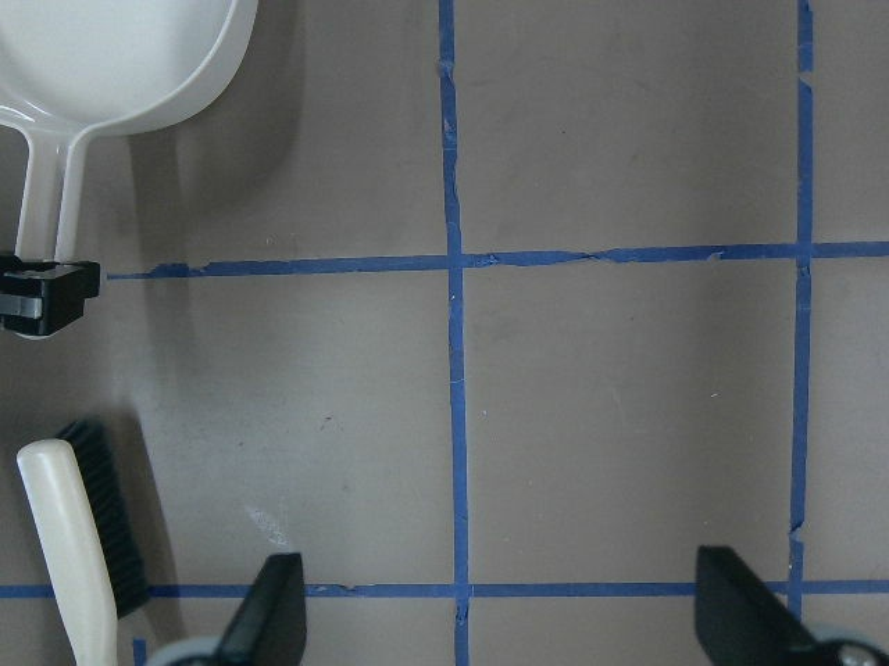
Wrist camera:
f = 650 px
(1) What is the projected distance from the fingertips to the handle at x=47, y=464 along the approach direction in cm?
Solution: 25.4 cm.
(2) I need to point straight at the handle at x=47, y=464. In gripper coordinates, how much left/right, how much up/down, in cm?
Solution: Left 27.3 cm; down 5.6 cm.
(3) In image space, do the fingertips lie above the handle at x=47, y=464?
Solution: No.
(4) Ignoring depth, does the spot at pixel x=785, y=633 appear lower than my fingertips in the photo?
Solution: Yes.
